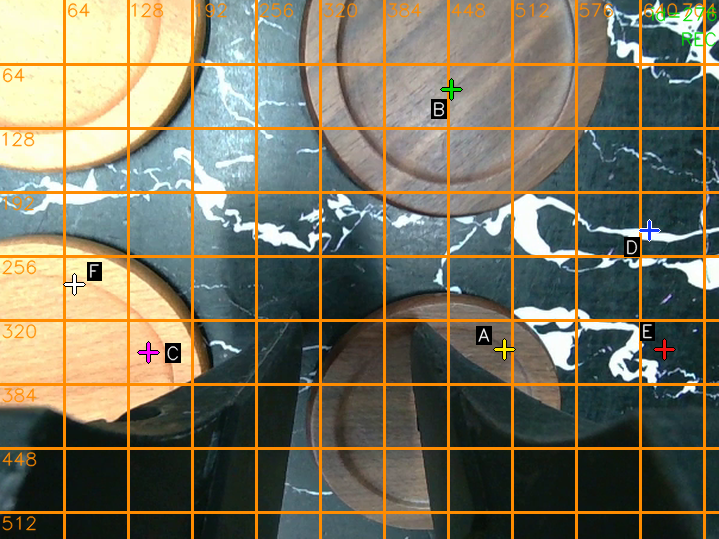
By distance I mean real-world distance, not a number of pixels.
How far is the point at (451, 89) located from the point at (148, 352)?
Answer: 120mm
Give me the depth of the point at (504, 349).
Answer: 154mm
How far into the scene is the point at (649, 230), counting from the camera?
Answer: 159mm
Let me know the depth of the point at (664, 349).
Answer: 172mm
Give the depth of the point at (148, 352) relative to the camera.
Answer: 143mm
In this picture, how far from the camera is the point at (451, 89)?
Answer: 134mm
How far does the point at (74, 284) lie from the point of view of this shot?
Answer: 135mm
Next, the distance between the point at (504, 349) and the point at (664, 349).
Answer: 68mm
